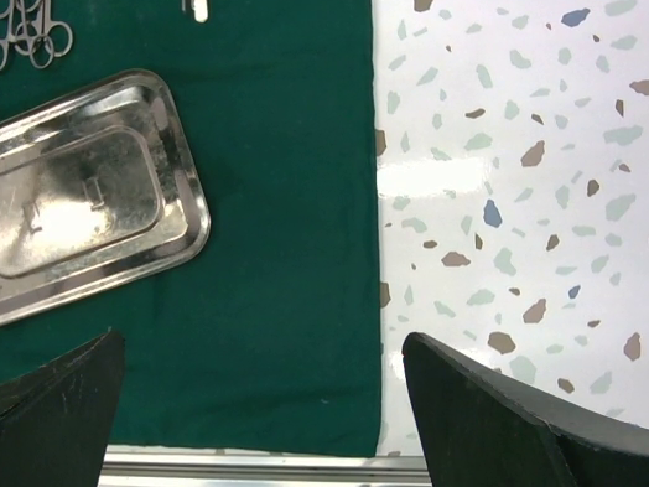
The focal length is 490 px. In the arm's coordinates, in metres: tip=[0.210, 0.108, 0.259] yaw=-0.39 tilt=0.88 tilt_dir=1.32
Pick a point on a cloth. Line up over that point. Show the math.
Cloth: pixel (253, 347)
Where the gripper would land: (317, 307)
Error right in the picture: about -0.052 m
Error up in the picture: about -0.033 m
Picture right, in the arm's axes = (cos(yaw), sin(yaw)) = (cos(-0.39), sin(-0.39)) = (0.925, -0.380)
Picture up, in the arm's axes = (-sin(yaw), cos(yaw)) = (0.380, 0.925)
Move = error right * picture right + error up * picture up = -0.052 * (0.925, -0.380) + (-0.033) * (0.380, 0.925) = (-0.061, -0.011) m
Target = tip + move = (0.210, 0.108) + (-0.061, -0.011) = (0.149, 0.097) m
Length of the move = sqrt((-0.061)^2 + (-0.011)^2) = 0.062 m
Lined up to begin with (within 0.02 m)? 0.062 >= 0.02, so no
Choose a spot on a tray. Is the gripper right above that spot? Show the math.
Tray: pixel (77, 198)
Where the gripper would land: (317, 307)
Error right in the picture: about -0.203 m
Error up in the picture: about 0.092 m
Picture right, in the arm's axes = (cos(yaw), sin(yaw)) = (cos(-0.39), sin(-0.39)) = (0.925, -0.380)
Picture up, in the arm's axes = (-sin(yaw), cos(yaw)) = (0.380, 0.925)
Move = error right * picture right + error up * picture up = -0.203 * (0.925, -0.380) + 0.092 * (0.380, 0.925) = (-0.153, 0.162) m
Target = tip + move = (0.210, 0.108) + (-0.153, 0.162) = (0.057, 0.270) m
Length of the move = sqrt((-0.153)^2 + 0.162^2) = 0.223 m
Lined up (within 0.02 m)? 0.223 >= 0.02, so no
